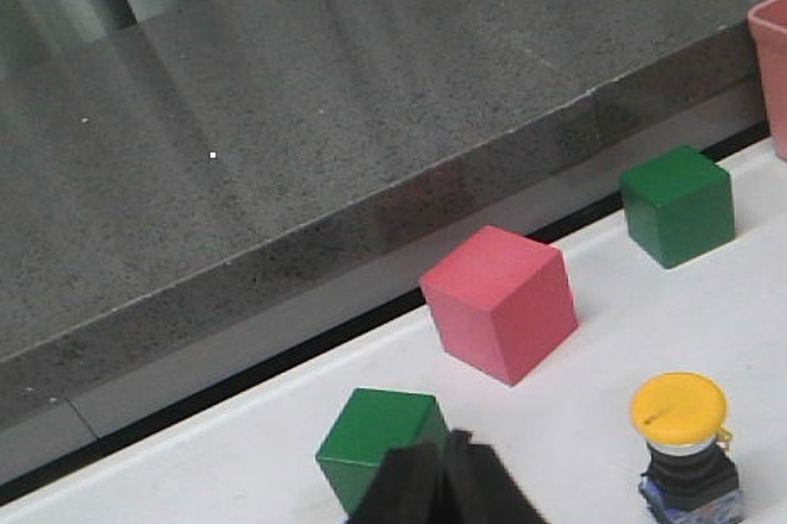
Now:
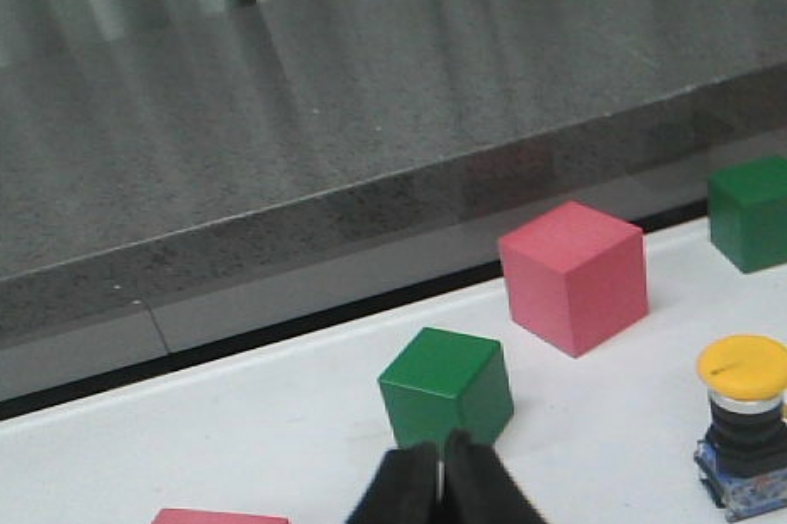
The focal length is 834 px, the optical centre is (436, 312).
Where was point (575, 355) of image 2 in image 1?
[511, 383]
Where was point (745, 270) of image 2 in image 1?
[667, 265]
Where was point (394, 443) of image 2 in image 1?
[341, 510]
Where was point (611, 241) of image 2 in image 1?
[532, 269]
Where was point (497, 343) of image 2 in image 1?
[432, 397]
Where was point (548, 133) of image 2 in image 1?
[452, 158]
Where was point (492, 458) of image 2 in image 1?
on the gripper
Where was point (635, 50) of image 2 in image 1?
[528, 48]
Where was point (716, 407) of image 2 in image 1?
[654, 451]
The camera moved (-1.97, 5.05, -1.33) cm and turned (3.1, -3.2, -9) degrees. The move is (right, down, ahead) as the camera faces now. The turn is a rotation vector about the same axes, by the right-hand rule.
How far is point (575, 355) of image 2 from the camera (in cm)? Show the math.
Same point in image 1: (511, 383)
Lens distortion: small
With the camera's turn undone = (511, 383) rotated by (-3.1, 3.2, 9) degrees = (543, 444)
Shift in y = 444 − 355 = 89 px
Pixels from centre = 444 − 312 = 132 px
Depth = (focal length × move down − pixels from centre × move ahead) ÷ shift = (834 × 5.05 − 132 × (-1.33)) ÷ 89 = (4211.7 − (-175.56)) ÷ 89 = 4387.26 ÷ 89 = 49.3 cm
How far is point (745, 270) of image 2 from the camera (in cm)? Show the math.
Same point in image 1: (667, 265)
Lens distortion: small
With the camera's turn undone = (667, 265) rotated by (-3.1, 3.2, 9) degrees = (719, 351)
Shift in y = 351 − 270 = 81 px
Pixels from centre = 351 − 312 = 39 px
Depth = (focal length × move down − pixels from centre × move ahead) ÷ shift = (834 × 5.05 − 39 × (-1.33)) ÷ 81 = (4211.7 − (-51.87)) ÷ 81 = 4263.57 ÷ 81 = 52.6 cm
